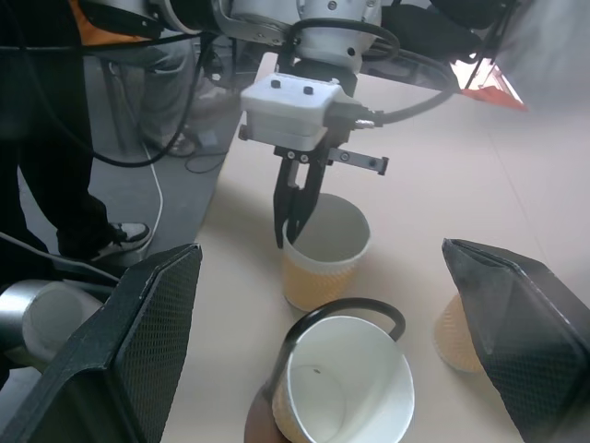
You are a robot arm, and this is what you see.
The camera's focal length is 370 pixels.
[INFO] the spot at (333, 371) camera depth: 24.9 centimeters
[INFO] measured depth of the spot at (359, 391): 23.7 centimeters
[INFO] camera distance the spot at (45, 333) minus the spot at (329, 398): 6.8 centimeters
